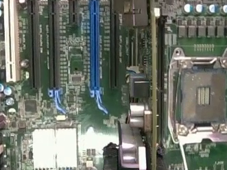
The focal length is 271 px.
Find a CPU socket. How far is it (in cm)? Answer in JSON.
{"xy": [201, 94], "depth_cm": 28.9}
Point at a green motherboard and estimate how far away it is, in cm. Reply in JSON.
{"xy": [70, 110], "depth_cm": 28.1}
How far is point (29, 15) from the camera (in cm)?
26.6
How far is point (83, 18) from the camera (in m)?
0.275
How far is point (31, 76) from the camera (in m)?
0.271
